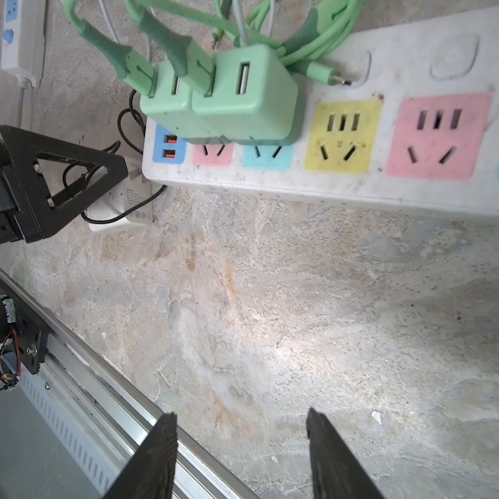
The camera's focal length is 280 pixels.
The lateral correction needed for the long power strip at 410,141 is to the right.
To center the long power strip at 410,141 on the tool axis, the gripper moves 8.1 centimeters right and 7.8 centimeters up.
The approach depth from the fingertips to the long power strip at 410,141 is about 8.0 centimeters.
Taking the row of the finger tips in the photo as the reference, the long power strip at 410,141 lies above it.
